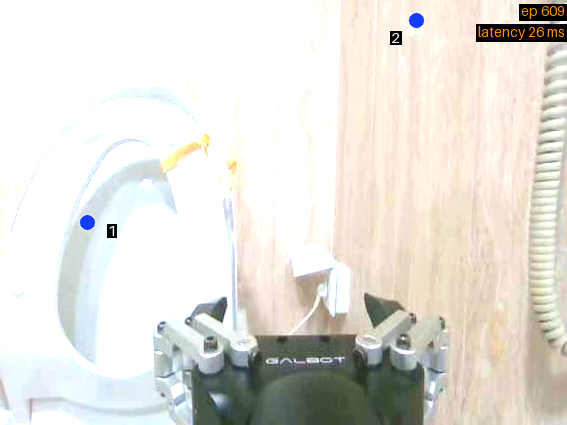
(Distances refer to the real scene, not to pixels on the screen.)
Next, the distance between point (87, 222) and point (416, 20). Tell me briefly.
~64.0cm
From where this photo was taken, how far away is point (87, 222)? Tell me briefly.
The depth is 51.0cm.
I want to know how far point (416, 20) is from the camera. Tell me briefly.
Approximately 49.2cm.
